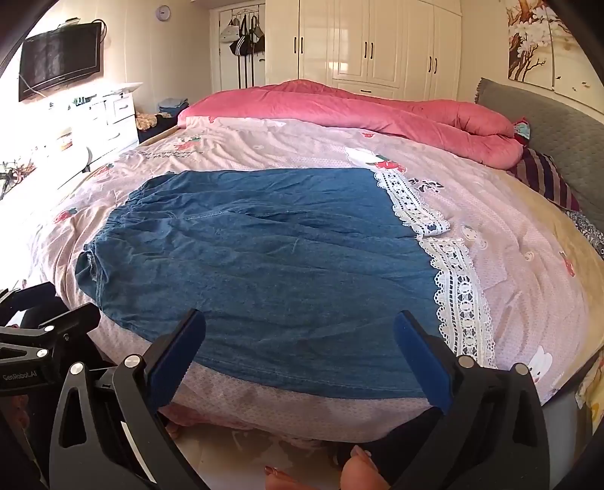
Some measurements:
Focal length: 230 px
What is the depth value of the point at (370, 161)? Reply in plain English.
From the viewpoint of this photo, the point at (370, 161) is 492 millimeters away.
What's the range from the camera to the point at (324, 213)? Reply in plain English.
Looking through the camera, the point at (324, 213) is about 293 millimeters away.
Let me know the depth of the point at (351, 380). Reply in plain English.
The point at (351, 380) appears at a camera distance of 161 millimeters.
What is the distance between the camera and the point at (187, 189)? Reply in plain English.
From the viewpoint of this photo, the point at (187, 189) is 356 millimeters away.
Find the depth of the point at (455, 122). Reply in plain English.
The point at (455, 122) lies at roughly 812 millimeters from the camera.
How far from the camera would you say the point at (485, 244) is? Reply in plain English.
The point at (485, 244) sits 267 millimeters from the camera.
